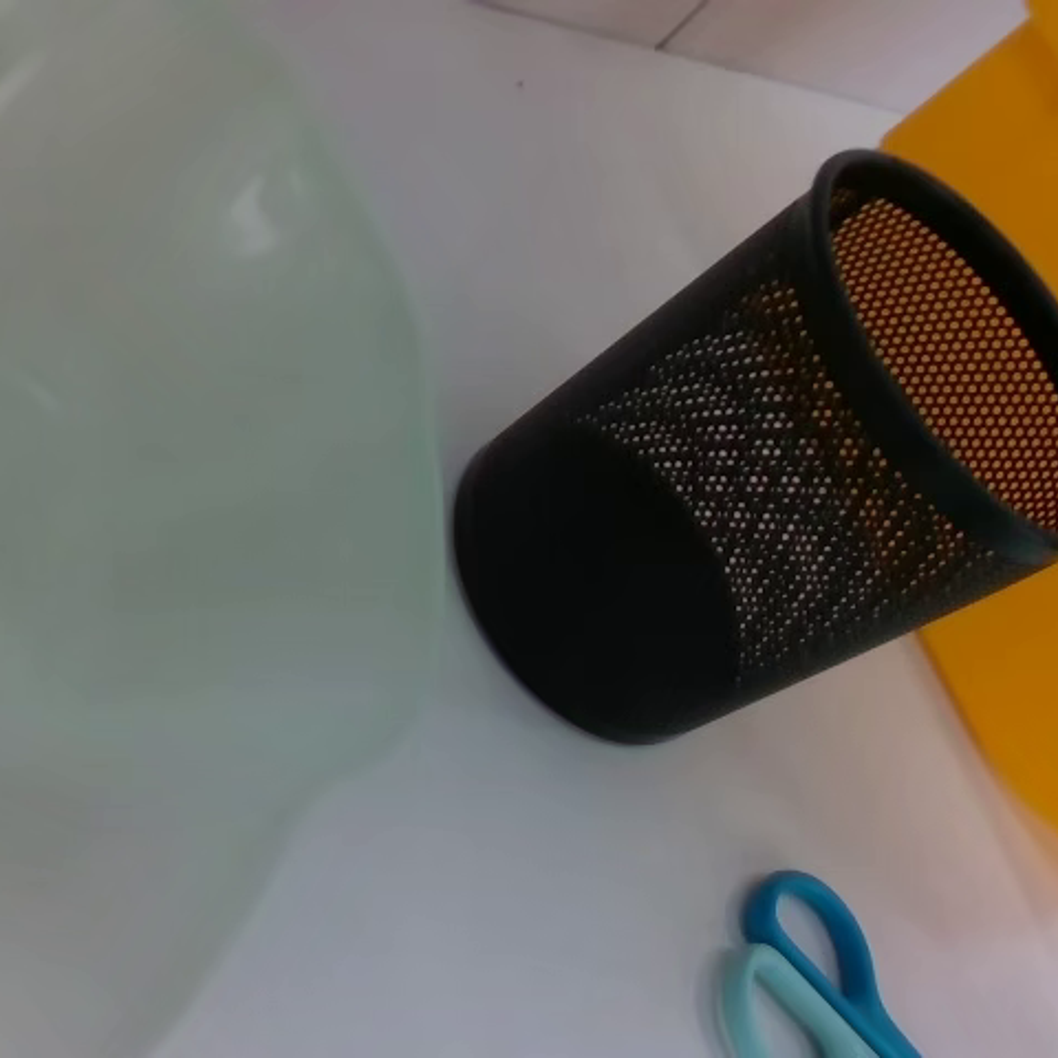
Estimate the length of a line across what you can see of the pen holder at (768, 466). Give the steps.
True size ≈ 12.7 cm
Opposite edges: (541, 700), (1042, 282)
Apparent size = √((1042 - 541)² + (700 - 282)²) = 652 px
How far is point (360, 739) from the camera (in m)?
0.25
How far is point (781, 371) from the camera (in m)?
0.23
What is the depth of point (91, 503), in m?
0.24
